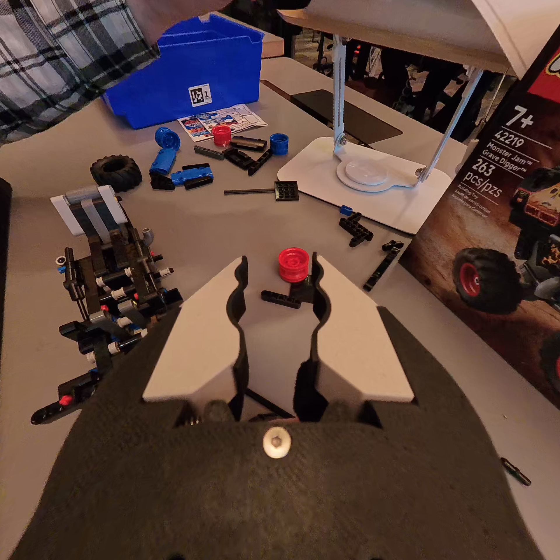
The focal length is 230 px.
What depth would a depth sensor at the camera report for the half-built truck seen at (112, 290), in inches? about 7.4 inches
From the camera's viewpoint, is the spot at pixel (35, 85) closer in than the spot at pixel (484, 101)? yes
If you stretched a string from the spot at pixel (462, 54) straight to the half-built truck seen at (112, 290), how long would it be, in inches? about 13.2 inches
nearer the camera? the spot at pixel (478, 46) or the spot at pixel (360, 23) the spot at pixel (478, 46)
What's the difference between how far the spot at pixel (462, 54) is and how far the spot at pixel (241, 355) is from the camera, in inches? about 4.4 inches
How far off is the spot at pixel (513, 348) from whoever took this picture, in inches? about 7.5 inches
